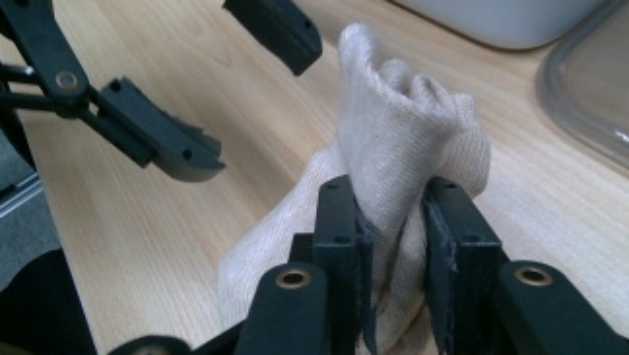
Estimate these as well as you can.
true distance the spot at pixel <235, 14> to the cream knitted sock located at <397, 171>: 11.6 cm
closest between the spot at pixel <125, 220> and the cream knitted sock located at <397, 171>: the cream knitted sock located at <397, 171>
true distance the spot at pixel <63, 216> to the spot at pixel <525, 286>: 23.6 cm
